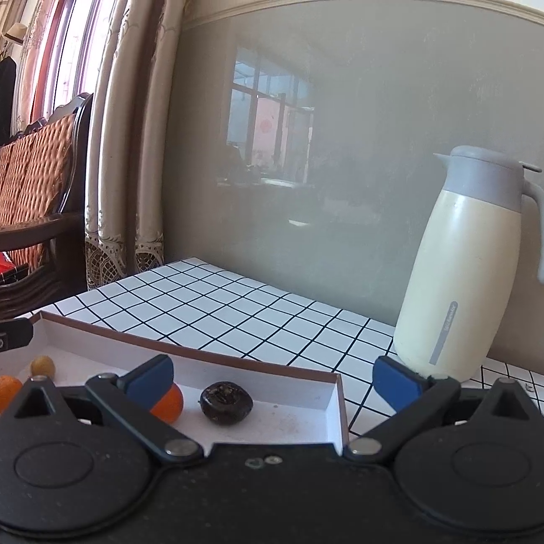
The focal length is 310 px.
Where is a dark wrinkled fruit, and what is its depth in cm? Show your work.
Pixel: (226, 403)
Opposite edges: (208, 386), (242, 420)
Size in the image = √((242 - 208)² + (420 - 386)²) = 48 px
Actual size ≈ 4.1 cm
Distance from the camera = focal length · actual size / size in the image = 310 · 4.1 / 48 = 26.5 cm
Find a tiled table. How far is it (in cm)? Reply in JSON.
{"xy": [240, 310], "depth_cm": 45.9}
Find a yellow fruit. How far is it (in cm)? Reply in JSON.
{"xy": [42, 367], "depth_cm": 23.6}
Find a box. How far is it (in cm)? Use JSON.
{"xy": [198, 356], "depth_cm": 27.6}
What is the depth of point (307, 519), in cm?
3.9
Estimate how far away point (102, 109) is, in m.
0.51
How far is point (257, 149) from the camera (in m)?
0.53
